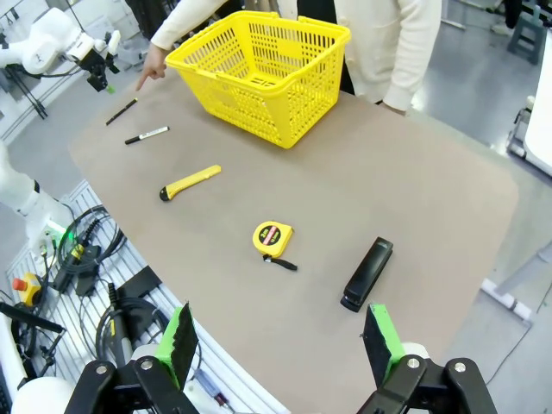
Q1. What is the Euclidean distance between the point at column 227, row 186 and the red stop button at column 23, row 286? In m, please. Answer in a sentence.
A1. In the real scene, the point at column 227, row 186 and the red stop button at column 23, row 286 are separated by 0.705 metres, point to point.

Q2. Find the distance between the red stop button at column 23, row 286 and the camera. In m, please. Answer in a sentence.
A2. The depth of the red stop button at column 23, row 286 is 0.694 metres.

Q3. which is nearer, the point at column 477, row 260 or the point at column 159, row 223
Answer in a sentence.
A3. Of the point at column 477, row 260 and the point at column 159, row 223, the camera is closer to the point at column 477, row 260.

